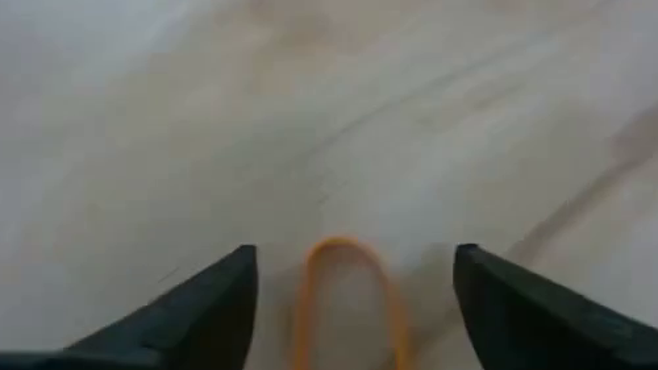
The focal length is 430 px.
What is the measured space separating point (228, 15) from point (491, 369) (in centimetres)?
11.8

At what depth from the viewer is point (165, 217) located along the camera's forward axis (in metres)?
0.118

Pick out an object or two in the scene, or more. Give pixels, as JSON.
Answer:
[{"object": "orange rubber band", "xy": [342, 244]}]

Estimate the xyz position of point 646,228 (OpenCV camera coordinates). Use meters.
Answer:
(0.092, 0.013, 0.124)

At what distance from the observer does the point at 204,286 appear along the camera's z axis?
0.080 meters

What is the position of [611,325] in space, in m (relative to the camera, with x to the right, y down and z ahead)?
(0.043, 0.022, 0.065)

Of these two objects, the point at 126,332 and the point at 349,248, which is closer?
the point at 126,332

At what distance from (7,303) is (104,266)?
27mm

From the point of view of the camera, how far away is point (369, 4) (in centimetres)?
13.2

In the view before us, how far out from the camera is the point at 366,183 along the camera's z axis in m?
0.122

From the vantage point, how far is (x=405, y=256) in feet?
0.392

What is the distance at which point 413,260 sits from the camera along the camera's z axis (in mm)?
119

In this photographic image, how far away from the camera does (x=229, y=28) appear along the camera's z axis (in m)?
0.128

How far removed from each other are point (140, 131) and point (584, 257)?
132 millimetres

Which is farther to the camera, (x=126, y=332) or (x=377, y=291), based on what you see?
(x=377, y=291)

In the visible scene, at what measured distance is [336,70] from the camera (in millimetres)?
128

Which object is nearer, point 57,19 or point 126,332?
point 126,332

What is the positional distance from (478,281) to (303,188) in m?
0.053
